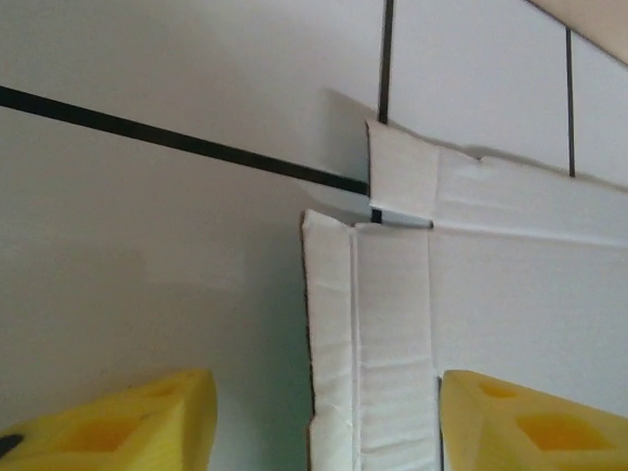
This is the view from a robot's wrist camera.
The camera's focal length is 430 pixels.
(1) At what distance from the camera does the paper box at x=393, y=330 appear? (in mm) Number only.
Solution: 126
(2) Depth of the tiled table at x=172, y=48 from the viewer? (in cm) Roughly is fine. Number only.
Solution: 10
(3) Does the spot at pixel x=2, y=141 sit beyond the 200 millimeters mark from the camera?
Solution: no
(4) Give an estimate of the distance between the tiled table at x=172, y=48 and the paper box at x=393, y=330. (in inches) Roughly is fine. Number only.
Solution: 4
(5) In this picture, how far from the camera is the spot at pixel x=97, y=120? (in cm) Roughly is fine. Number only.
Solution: 9
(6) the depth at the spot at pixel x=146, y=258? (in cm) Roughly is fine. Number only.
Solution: 10
